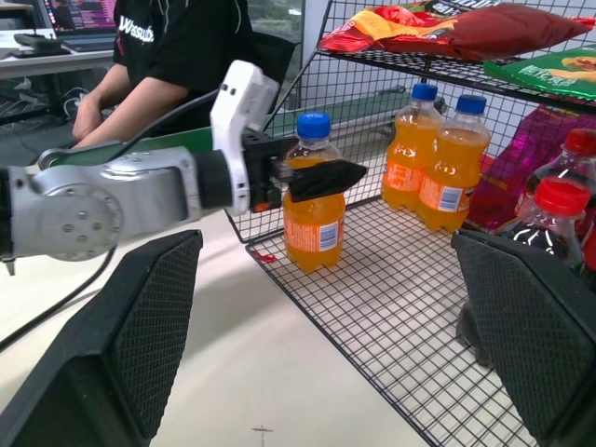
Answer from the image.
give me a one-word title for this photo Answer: restocking
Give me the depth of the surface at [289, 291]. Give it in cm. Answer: approx. 36.7 centimetres
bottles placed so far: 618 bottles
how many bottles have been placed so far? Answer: 618 bottles so far
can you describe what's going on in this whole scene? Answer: a grey and white robot arm has its black gripper around a bottle of orange drink at the edge of a black wire rack. more orange bottles, some dark bottles with red caps and shiny snack bags are on the rack. someone in a black t-shirt is in the background, and two dark textured gripper fingers poke in from the sides.
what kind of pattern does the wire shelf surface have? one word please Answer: grid
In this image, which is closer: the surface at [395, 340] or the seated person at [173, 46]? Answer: the surface at [395, 340]
